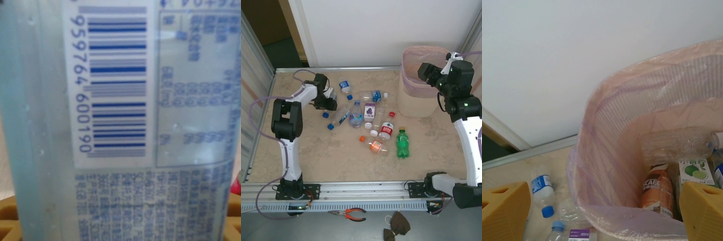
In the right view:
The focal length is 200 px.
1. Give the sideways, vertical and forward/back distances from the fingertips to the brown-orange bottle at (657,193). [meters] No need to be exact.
right: 0.09; down: 0.20; forward: 0.18
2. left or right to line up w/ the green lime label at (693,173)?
right
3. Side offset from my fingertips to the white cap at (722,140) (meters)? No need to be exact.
right: 0.22
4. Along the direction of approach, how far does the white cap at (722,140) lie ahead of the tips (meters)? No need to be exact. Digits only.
0.24
